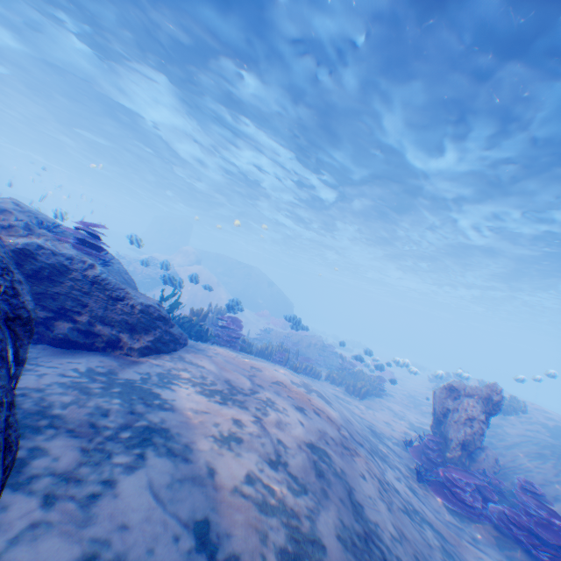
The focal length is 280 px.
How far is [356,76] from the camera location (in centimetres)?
1109

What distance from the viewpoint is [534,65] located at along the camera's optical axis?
28.4 ft

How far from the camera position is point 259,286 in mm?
34938

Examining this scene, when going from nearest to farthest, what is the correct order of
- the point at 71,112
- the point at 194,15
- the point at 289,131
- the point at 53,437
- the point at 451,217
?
the point at 53,437
the point at 194,15
the point at 289,131
the point at 451,217
the point at 71,112

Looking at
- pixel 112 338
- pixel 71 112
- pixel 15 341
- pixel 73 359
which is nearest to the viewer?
pixel 15 341

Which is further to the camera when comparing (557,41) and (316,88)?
(316,88)

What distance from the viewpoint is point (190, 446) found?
3.13 m

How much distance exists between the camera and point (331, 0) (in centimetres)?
870

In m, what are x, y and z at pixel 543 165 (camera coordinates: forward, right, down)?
(12.51, 11.71, -5.14)

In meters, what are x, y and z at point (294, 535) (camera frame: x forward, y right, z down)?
(2.74, 0.14, 2.49)

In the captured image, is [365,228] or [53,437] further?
[365,228]

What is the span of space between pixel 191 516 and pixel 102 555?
0.67 metres

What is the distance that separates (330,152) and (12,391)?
17789 mm

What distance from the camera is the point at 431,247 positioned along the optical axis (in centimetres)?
2725

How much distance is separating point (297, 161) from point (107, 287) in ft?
55.0

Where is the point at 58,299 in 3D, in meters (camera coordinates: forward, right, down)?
(4.88, -3.86, 0.33)

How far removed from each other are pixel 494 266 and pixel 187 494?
1284 inches

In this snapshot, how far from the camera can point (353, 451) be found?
526 centimetres

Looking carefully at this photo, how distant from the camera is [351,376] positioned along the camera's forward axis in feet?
53.8

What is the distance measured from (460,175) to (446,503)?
15.0m

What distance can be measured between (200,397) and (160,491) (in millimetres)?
1907

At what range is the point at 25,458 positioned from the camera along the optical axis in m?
2.44

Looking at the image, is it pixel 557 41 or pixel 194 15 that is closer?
pixel 557 41
